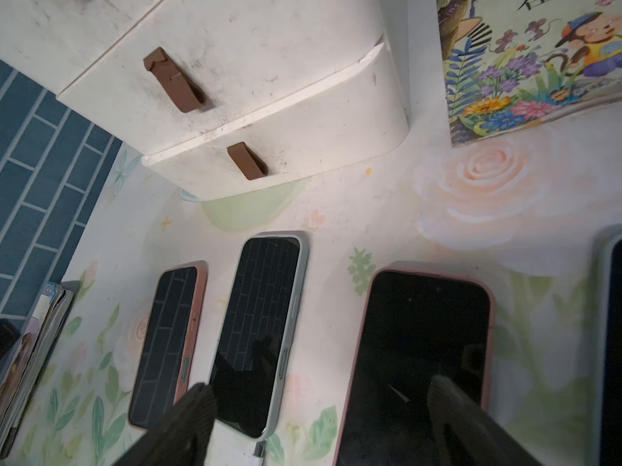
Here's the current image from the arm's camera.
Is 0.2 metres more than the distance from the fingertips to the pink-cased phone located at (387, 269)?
Yes
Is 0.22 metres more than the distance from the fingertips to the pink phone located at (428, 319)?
Yes
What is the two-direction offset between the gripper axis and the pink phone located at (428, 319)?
0.070 metres right; 0.025 metres down
